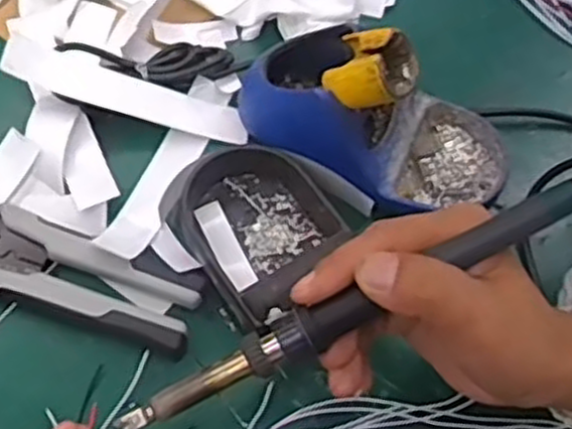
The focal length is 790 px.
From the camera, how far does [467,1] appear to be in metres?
0.536

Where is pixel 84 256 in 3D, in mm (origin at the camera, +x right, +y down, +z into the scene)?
(-109, 22, 420)

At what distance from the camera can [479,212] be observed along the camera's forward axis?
0.345 metres

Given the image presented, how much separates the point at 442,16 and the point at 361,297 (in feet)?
0.911

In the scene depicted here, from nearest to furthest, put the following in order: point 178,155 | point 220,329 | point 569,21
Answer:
point 220,329 < point 178,155 < point 569,21

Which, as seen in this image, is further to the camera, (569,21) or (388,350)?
(569,21)

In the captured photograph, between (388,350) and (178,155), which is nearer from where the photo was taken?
(388,350)

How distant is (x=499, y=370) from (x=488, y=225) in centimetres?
6.1

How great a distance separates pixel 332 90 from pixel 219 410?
177 mm

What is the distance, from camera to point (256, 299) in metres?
0.398

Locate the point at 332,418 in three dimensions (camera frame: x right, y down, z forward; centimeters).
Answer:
(2.4, 10.5, 40.6)

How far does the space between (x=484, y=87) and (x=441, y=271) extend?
0.767ft

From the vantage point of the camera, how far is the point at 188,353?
1.379 feet

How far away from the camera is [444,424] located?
1.337 ft

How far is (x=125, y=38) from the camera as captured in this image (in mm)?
478

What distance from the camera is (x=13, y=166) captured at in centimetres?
44.4

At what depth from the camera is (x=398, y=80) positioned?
420mm

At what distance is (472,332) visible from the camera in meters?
0.310

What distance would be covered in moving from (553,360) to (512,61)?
245 mm

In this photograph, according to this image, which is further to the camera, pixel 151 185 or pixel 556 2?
pixel 556 2

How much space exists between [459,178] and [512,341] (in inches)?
6.17

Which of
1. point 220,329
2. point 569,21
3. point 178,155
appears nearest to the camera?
point 220,329

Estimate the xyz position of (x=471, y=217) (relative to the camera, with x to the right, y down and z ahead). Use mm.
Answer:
(80, 1, 342)
